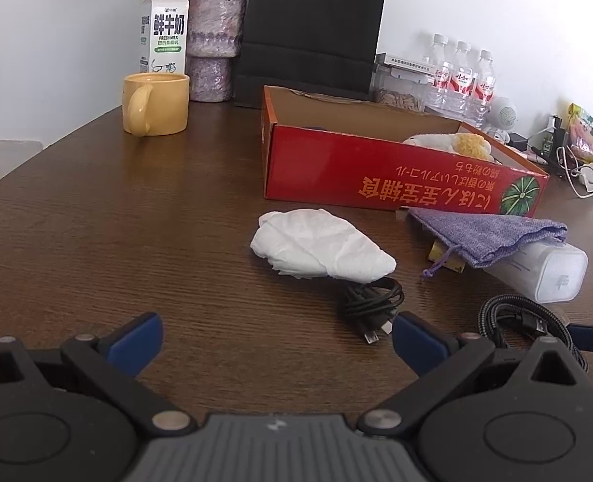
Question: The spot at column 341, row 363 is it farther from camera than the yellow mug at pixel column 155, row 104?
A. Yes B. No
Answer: B

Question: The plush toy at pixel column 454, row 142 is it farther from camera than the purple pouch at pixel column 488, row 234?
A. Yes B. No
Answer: A

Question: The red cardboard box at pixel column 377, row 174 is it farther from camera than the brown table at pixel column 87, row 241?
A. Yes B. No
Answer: A

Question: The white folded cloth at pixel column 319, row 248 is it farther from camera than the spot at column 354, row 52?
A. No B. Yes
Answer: A

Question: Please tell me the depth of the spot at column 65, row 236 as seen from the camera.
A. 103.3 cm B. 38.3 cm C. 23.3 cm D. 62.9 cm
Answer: C

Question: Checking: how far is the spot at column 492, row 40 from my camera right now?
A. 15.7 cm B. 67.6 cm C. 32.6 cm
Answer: B

